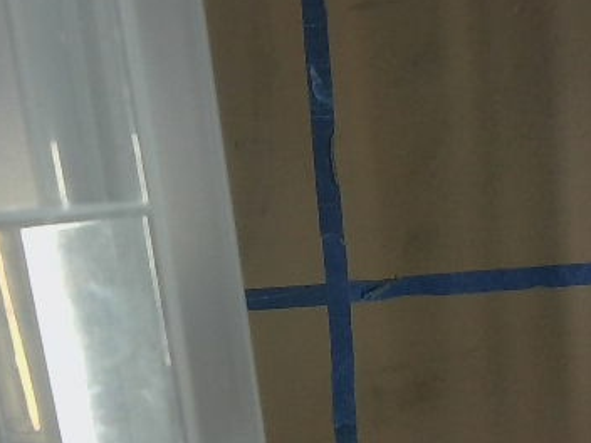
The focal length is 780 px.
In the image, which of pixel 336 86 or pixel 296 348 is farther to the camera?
pixel 296 348

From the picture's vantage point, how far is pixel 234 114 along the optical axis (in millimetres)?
322

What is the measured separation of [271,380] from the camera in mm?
351

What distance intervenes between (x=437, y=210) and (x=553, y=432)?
0.118 meters

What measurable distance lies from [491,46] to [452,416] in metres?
0.165

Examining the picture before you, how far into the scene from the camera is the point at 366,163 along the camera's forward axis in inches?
12.85

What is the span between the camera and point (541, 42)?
1.028 ft

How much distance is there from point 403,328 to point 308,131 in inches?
3.80

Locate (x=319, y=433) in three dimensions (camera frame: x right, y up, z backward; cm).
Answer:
(1.1, -9.7, -35.8)

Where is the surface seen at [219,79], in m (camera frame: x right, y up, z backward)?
(-0.031, 0.058, -0.318)

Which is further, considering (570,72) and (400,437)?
(400,437)

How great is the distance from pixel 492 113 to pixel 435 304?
0.282 feet

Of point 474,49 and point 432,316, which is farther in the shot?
point 432,316

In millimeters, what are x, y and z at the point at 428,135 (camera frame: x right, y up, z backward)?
(55, 36, -323)

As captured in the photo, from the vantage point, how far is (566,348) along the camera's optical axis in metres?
0.346

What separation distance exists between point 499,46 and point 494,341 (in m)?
0.128

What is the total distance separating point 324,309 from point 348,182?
5.8 cm

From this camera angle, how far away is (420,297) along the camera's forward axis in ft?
1.118

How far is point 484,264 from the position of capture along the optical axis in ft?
1.104

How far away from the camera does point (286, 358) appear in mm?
349

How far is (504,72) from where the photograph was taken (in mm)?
316
